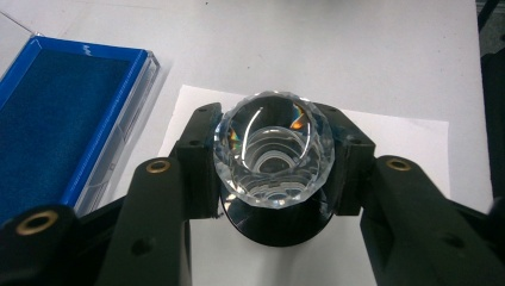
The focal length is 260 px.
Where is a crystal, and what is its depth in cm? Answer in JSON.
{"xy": [273, 148], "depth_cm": 9.4}
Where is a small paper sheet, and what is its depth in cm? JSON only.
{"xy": [411, 137], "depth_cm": 13.0}
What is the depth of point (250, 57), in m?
0.162
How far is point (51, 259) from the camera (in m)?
0.050
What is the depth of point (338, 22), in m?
0.165
